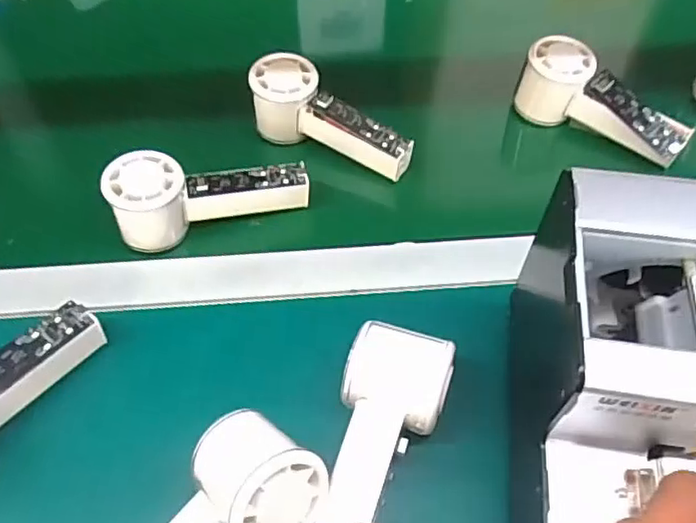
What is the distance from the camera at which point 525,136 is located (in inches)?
22.94

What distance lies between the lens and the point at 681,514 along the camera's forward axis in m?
0.157

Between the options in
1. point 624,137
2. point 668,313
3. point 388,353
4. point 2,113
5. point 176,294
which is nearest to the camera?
point 668,313

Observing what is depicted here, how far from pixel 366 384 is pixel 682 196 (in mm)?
197

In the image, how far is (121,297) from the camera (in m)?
0.424

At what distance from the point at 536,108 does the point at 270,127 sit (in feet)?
0.798

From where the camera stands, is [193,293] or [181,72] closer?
[193,293]

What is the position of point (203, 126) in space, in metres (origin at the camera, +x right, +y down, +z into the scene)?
(-0.227, -0.212, 0.949)

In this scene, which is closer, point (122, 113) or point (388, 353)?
point (388, 353)

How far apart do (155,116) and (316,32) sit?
285 mm

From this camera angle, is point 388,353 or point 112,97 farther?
point 112,97

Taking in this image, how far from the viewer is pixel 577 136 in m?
0.556

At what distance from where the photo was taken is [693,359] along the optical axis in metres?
0.268

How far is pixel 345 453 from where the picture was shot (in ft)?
1.138

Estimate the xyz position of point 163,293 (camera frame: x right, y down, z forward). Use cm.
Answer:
(-13.2, 2.3, 43.5)

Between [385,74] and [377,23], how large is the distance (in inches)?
3.04

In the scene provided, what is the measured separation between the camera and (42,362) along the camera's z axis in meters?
0.379

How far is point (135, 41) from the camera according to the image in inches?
34.12

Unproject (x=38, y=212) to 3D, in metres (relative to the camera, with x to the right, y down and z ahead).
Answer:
(-0.516, -0.082, 1.011)

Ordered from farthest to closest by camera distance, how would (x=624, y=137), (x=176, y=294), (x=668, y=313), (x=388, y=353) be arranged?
(x=624, y=137)
(x=176, y=294)
(x=388, y=353)
(x=668, y=313)

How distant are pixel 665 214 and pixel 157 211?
33.7 cm

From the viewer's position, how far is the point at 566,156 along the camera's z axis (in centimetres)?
57.1

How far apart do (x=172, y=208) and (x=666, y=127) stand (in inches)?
15.91
